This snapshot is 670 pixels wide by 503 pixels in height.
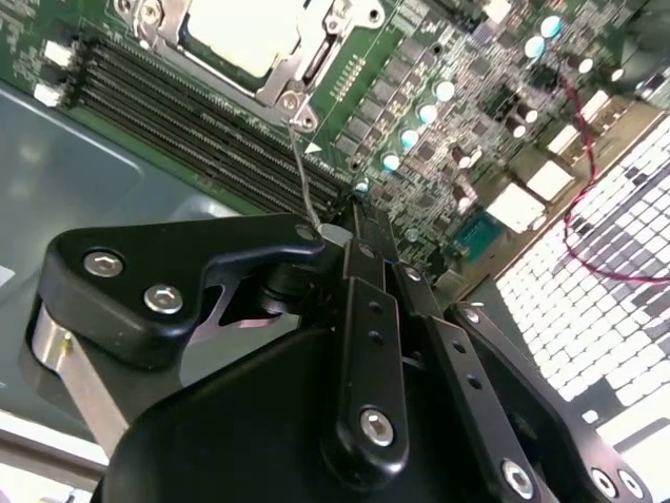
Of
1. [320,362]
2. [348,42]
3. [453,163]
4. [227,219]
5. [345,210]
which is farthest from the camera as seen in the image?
[453,163]

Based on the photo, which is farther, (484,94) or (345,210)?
(484,94)

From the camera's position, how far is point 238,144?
213 mm

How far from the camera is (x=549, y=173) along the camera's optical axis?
0.625ft

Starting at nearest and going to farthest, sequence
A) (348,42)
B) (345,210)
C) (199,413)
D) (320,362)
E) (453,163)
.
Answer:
(199,413) < (320,362) < (345,210) < (348,42) < (453,163)

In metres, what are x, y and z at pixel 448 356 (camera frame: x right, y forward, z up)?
(0.024, 0.090, -0.023)

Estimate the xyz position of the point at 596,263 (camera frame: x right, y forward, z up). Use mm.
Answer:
(102, 162, -5)

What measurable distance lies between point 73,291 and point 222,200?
0.544ft

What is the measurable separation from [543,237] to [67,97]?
0.233 meters

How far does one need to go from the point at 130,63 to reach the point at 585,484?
0.226 m

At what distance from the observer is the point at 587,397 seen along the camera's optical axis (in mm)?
139

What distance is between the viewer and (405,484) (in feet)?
0.213

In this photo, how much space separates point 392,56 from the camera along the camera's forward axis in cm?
18.8

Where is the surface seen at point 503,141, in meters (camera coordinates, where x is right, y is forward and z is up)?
(0.085, 0.211, 0.056)

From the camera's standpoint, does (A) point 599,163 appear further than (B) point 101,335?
Yes

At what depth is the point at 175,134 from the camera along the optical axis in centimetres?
21.1

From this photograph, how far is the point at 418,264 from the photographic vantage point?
25.0cm

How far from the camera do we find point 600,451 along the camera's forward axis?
8.8cm

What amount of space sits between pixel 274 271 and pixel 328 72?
0.410 ft

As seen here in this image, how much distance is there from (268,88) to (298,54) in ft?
0.068

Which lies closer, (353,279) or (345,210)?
(353,279)

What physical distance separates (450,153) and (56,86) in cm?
19.1

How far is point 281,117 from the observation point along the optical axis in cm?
20.4
